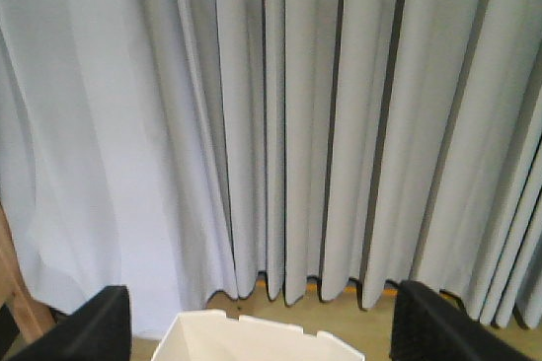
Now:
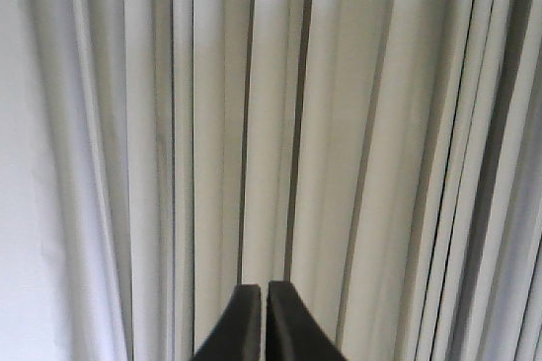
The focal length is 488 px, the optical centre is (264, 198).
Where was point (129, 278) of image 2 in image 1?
[225, 153]
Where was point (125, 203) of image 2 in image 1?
[218, 80]
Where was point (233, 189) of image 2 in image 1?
[326, 64]
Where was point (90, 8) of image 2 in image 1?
out of view
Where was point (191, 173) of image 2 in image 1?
[282, 48]
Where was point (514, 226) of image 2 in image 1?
out of view
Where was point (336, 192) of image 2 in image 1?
[440, 65]
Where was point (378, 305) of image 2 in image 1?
[474, 183]
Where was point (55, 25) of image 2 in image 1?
out of view
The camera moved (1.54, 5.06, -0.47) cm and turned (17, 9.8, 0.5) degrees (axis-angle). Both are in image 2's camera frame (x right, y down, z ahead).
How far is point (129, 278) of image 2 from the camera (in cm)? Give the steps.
In image 1: (225, 153)
Lens distortion: small
With the camera's turn undone = (225, 153) rotated by (-17, -9.8, -0.5) degrees = (137, 301)
Disparity in y = 301 − 278 = 23 px
Pixels from centre = 301 − 198 = 103 px
Depth = (focal length × move down − pixels from centre × move ahead) ÷ disparity = (488 × 5.06 − 103 × (-0.47)) ÷ 23 = (2469.28 − (-48.41)) ÷ 23 = 2517.69 ÷ 23 = 109.5 cm
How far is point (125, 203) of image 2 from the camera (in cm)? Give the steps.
In image 1: (218, 80)
Lens distortion: small
With the camera's turn undone = (218, 80) rotated by (-17, -9.8, -0.5) degrees = (133, 227)
Disparity in y = 227 − 203 = 24 px
Pixels from centre = 227 − 198 = 29 px
Depth = (focal length × move down − pixels from centre × move ahead) ÷ disparity = (488 × 5.06 − 29 × (-0.47)) ÷ 24 = (2469.28 − (-13.63)) ÷ 24 = 2482.91 ÷ 24 = 103.5 cm
